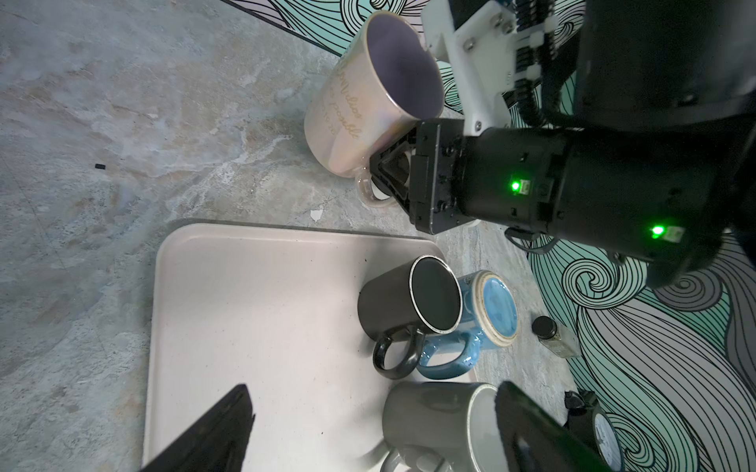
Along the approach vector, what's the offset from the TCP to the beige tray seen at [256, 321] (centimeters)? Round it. 14 centimeters
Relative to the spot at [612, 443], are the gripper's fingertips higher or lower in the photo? higher
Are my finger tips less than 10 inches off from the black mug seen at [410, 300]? yes
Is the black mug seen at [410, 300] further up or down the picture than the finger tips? up
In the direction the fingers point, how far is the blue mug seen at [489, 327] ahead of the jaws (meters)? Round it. 0.16 meters
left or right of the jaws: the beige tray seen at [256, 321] left
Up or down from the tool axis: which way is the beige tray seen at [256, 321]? down
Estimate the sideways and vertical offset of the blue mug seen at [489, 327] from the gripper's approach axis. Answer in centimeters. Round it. 13 centimeters to the right; 12 centimeters down
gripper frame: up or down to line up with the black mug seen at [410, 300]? down
